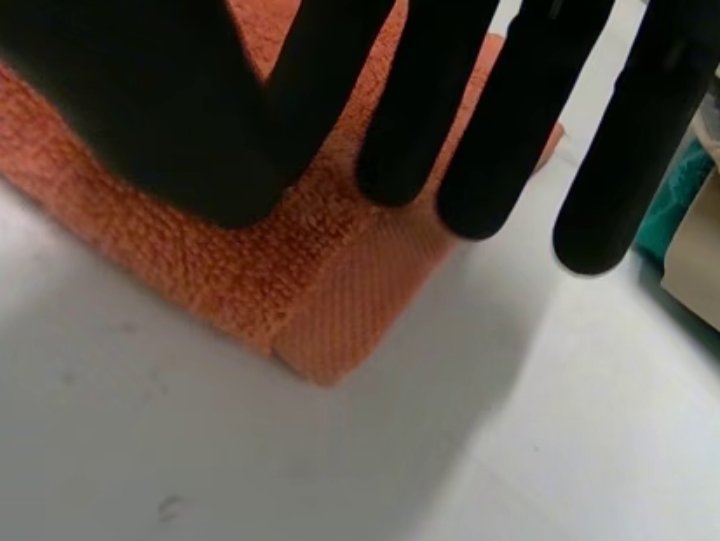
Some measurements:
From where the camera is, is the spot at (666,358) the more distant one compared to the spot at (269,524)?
yes
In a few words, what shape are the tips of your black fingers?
Smooth and rounded
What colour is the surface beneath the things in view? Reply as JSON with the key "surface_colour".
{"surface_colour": "white"}
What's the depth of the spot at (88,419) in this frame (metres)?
0.115 metres
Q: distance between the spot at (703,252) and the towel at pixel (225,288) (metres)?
0.145 metres
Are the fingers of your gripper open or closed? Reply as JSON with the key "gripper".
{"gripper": "open"}
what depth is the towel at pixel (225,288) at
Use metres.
0.139 metres
